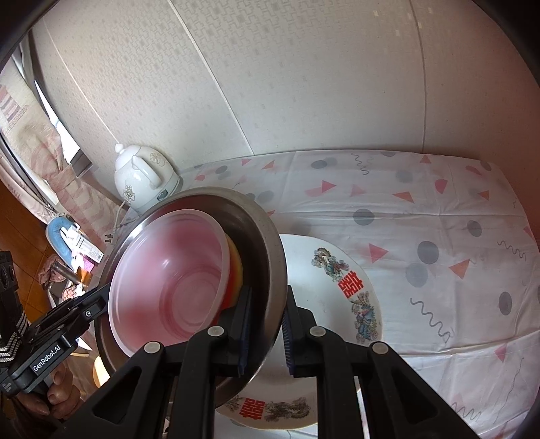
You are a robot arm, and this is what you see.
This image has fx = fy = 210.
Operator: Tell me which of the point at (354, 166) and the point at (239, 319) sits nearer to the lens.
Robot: the point at (239, 319)
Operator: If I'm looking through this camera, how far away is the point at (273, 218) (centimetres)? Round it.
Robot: 32 cm
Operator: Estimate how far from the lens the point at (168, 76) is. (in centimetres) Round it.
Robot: 31 cm
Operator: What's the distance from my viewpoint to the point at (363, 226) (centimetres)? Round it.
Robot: 26 cm
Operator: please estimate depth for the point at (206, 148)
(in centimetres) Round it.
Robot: 47 cm
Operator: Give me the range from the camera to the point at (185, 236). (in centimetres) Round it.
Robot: 16 cm
